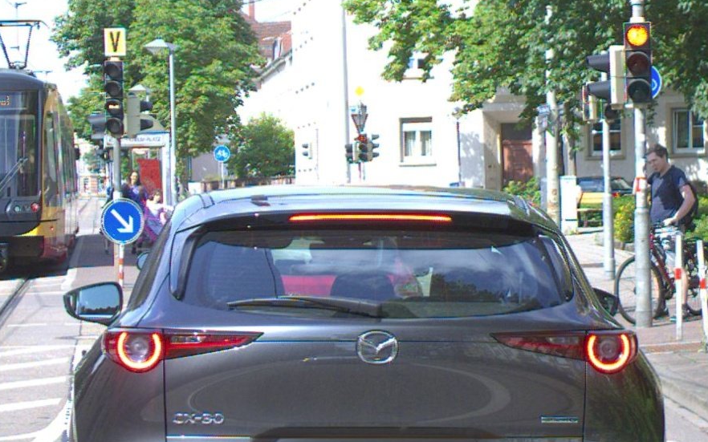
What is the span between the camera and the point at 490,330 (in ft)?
25.4

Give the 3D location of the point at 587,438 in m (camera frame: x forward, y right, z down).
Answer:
(7.77, 0.66, 0.61)

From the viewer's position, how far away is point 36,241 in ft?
149

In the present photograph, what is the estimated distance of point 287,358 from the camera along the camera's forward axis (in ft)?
25.2

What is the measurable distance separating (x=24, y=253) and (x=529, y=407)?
37095 millimetres

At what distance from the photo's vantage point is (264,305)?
8.32 metres

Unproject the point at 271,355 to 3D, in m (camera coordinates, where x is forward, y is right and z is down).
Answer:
(7.55, -0.23, 0.37)

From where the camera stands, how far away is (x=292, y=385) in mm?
7675

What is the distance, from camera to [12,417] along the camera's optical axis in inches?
706

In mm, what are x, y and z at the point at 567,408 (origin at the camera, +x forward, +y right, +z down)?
(7686, 595, 520)

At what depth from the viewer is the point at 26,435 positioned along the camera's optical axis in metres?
16.7

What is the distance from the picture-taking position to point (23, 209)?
44.6 metres

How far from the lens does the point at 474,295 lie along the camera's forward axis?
8356 mm
